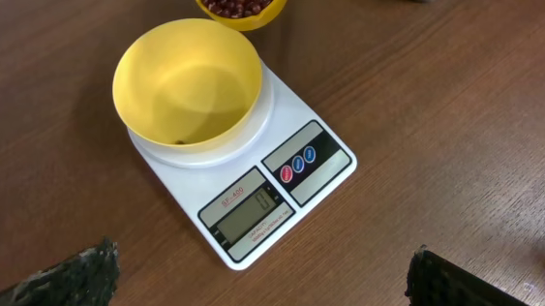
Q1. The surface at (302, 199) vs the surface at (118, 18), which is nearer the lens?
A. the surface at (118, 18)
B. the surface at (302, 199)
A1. B

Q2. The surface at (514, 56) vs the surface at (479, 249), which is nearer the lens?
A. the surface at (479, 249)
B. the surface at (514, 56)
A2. A

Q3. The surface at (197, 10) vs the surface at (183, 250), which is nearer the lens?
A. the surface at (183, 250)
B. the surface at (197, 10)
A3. A

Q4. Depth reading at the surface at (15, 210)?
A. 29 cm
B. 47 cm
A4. A

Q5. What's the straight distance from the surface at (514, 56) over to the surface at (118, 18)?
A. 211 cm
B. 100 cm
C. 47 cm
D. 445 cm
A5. C

